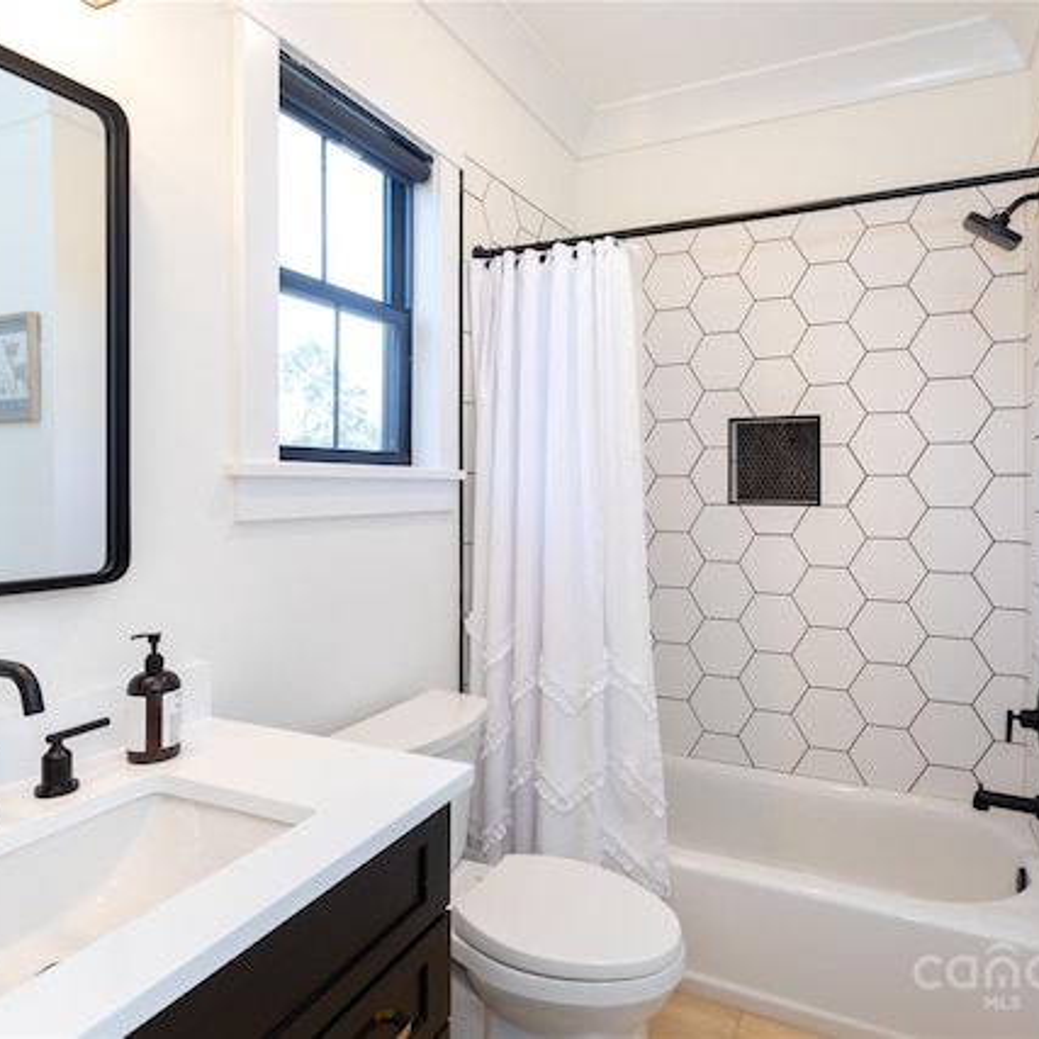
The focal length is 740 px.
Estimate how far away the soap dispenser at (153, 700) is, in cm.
108.3
